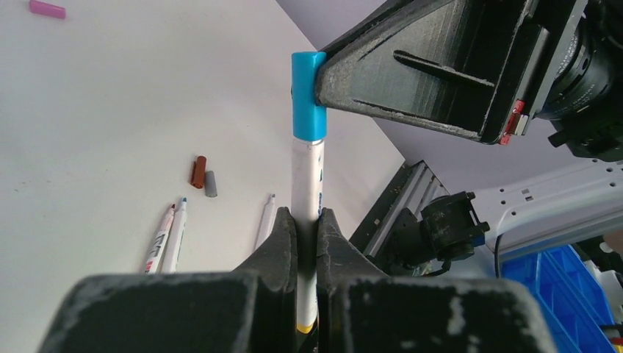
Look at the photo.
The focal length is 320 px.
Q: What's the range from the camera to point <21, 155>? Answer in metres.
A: Its depth is about 0.275 m.
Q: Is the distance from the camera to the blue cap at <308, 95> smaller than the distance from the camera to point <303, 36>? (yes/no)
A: yes
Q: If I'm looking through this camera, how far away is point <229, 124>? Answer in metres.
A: It's 0.445 m away.
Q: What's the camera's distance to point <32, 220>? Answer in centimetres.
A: I'd say 25.7 cm.
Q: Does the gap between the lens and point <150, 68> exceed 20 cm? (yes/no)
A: yes
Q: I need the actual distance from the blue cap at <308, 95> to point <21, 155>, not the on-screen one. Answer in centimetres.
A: My estimate is 30.5 cm.
